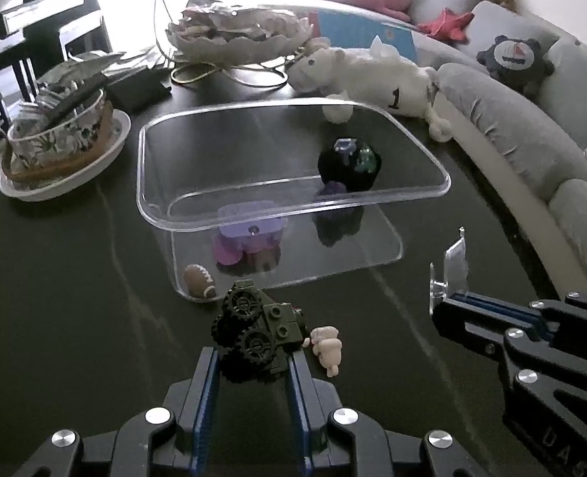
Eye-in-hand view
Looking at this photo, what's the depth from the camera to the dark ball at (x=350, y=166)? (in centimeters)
30 cm.
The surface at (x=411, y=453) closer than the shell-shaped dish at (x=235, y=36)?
Yes.
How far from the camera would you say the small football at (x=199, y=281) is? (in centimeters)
23 cm.
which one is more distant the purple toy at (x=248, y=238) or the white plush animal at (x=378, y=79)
The white plush animal.
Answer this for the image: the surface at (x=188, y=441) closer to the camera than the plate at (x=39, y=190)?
Yes.
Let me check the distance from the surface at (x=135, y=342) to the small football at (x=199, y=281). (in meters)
0.07 m.
